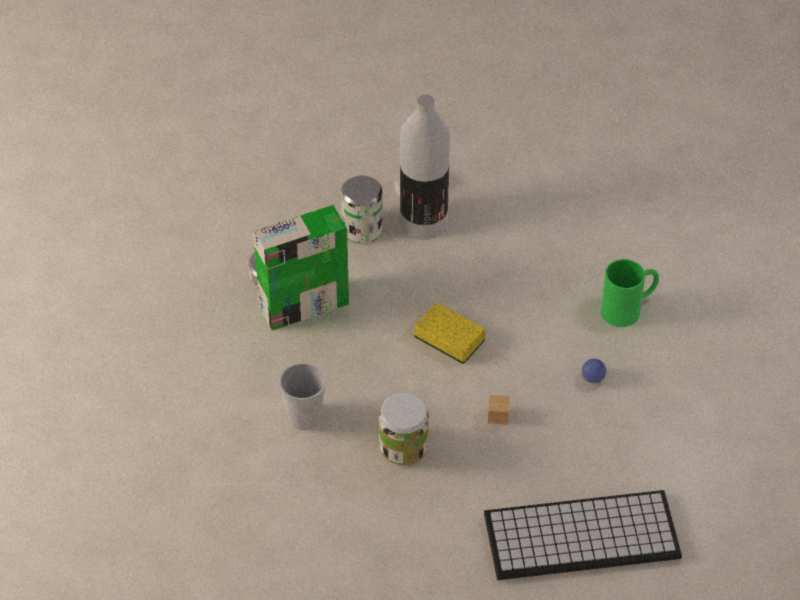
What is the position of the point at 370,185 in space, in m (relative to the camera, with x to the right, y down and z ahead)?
(-0.053, -0.206, 3.695)

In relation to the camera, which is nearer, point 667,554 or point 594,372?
point 667,554

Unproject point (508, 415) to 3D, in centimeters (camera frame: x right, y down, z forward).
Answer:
(18.3, 19.5, 346.5)

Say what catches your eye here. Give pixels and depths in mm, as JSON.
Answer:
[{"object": "sponge", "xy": [450, 333], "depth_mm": 3572}, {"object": "can", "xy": [362, 209], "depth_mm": 3677}]

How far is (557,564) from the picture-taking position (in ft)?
10.778

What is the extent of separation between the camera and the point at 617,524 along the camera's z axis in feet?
10.931

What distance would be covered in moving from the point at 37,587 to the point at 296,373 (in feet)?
1.818

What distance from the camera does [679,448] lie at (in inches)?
135.92

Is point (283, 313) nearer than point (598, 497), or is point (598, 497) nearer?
point (598, 497)

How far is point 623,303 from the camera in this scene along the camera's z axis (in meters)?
3.576

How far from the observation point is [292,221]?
11.522 ft

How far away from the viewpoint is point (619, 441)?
3.462 meters

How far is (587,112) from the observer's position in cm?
397.5

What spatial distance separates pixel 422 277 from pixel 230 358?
0.385 meters

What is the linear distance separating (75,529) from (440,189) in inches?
35.07

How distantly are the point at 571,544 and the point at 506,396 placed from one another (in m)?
0.304

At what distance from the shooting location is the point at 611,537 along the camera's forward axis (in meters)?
3.318
